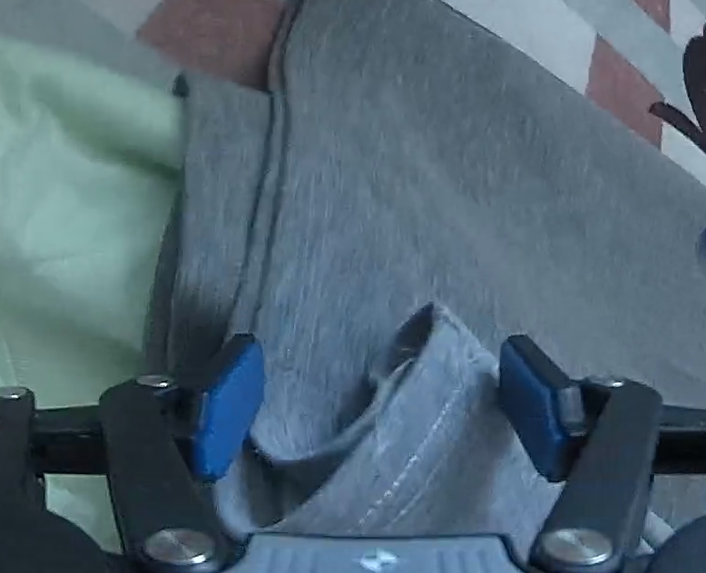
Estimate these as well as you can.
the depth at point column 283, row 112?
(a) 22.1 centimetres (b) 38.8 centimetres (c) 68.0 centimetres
(a)
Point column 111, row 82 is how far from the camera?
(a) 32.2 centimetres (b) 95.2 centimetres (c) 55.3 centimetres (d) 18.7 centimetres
(d)
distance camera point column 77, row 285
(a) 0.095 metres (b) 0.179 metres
(b)
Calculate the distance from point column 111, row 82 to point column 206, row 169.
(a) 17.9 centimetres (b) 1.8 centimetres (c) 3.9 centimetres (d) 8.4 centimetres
(c)
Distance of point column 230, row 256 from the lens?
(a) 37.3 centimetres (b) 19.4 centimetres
(b)
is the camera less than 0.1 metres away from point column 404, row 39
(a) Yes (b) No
(b)
